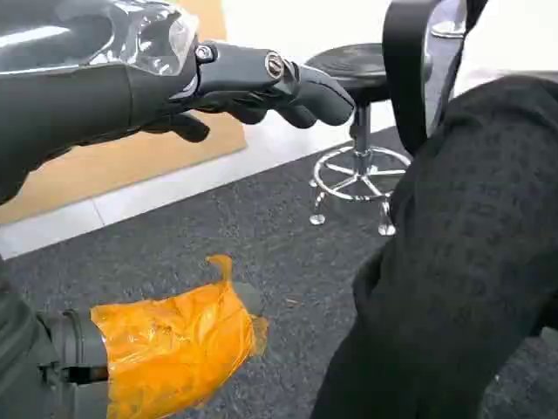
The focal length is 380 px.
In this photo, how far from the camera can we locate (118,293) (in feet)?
3.77

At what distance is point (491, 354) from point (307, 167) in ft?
4.39

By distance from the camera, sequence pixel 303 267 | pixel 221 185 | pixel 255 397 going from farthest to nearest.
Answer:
pixel 221 185 → pixel 303 267 → pixel 255 397

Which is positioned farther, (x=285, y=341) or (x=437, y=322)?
(x=285, y=341)

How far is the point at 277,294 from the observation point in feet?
3.38

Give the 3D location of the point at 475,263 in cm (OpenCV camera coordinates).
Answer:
(12.6, 3.5, 25.2)

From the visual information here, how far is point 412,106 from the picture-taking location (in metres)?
0.54

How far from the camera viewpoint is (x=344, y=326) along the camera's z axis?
0.92 metres

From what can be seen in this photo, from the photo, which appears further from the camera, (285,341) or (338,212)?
(338,212)

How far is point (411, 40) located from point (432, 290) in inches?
13.13

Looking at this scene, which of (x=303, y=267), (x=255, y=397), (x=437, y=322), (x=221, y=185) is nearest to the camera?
(x=437, y=322)

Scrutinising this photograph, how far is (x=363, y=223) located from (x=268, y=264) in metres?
0.33

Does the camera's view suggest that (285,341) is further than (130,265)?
No

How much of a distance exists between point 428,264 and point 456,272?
0.02 m

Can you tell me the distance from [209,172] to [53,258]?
0.68 meters

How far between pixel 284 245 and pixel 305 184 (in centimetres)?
34.1

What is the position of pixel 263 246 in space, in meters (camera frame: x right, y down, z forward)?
(-0.050, 0.117, 1.199)

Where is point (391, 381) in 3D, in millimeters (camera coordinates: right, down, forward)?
(69, 107, 239)

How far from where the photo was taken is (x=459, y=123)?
389 mm

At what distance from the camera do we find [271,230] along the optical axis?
1256mm

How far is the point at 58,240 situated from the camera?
1485 mm

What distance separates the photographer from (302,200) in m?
1.36

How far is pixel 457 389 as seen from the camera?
22.8 centimetres
